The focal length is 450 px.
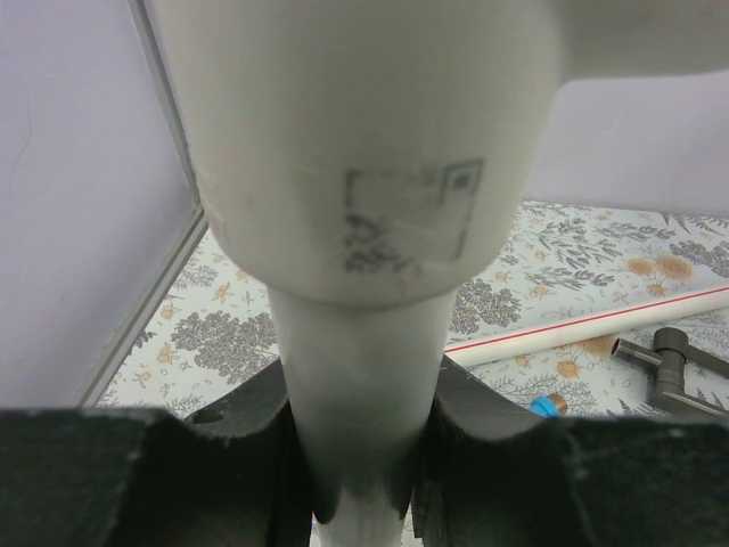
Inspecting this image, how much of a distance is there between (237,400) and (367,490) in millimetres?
31

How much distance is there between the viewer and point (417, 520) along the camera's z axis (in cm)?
9.5

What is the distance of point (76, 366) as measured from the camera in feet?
1.53

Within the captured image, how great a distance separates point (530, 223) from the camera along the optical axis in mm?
601

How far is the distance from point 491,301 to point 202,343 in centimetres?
31.7

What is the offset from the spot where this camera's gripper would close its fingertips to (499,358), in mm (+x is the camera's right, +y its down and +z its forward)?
(131, 65, 300)

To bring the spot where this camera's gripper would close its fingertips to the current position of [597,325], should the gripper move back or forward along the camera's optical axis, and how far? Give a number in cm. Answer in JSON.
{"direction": "forward", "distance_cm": 31.2}

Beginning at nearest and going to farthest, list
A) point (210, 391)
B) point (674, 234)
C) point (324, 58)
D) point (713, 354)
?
point (324, 58) < point (210, 391) < point (713, 354) < point (674, 234)

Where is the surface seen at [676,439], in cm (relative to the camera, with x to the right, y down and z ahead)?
(2.3, 1.2, 3.3)

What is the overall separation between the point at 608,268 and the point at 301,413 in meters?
0.55

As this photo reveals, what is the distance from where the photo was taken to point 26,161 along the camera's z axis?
389mm

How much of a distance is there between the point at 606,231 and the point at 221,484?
63.8 centimetres

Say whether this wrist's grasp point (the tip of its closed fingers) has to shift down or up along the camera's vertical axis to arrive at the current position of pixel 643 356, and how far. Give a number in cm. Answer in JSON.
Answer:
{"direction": "down", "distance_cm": 5.9}

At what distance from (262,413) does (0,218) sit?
421mm

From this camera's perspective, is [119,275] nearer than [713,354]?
No

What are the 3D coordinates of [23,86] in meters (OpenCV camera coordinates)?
(-0.298, -0.162, 0.378)

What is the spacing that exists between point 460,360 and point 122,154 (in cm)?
44.3

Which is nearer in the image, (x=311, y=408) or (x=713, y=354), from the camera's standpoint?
(x=311, y=408)

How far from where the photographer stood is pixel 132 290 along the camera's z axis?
0.55 metres

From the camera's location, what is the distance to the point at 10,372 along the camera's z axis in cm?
39.2

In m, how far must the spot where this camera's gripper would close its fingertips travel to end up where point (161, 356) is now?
0.37

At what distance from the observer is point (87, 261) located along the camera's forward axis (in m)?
0.47

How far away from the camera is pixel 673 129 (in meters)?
0.55

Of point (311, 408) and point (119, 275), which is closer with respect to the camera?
point (311, 408)

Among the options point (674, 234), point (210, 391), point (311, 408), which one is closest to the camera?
point (311, 408)

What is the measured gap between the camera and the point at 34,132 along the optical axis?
393mm

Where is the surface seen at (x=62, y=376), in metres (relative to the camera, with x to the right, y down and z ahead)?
(-0.315, 0.104, 0.449)
